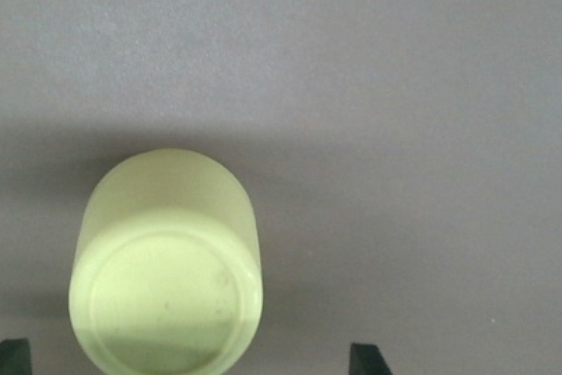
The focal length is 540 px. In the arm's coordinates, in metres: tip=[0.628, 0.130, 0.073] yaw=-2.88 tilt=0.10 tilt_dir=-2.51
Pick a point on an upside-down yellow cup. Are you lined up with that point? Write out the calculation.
Upside-down yellow cup: pixel (168, 269)
Going straight down, the gripper lands at: (195, 355)
Error right in the image ≈ -0.008 m
Error up in the image ≈ 0.029 m
Image right, in the arm's axes = (cos(yaw), sin(yaw)) = (cos(-2.88), sin(-2.88)) = (-0.966, -0.259)
Image up, in the arm's axes = (-sin(yaw), cos(yaw)) = (0.259, -0.966)
Move = error right × image right + error up × image up = -0.008 × (-0.966, -0.259) + 0.029 × (0.259, -0.966) = (0.015, -0.026) m
New position = tip + move = (0.628, 0.130) + (0.015, -0.026) = (0.643, 0.104) m
Length of the move = √(0.015² + (-0.026)²) = 0.030 m
Lined up (within 0.02 m)? 0.030 ≥ 0.02, so no
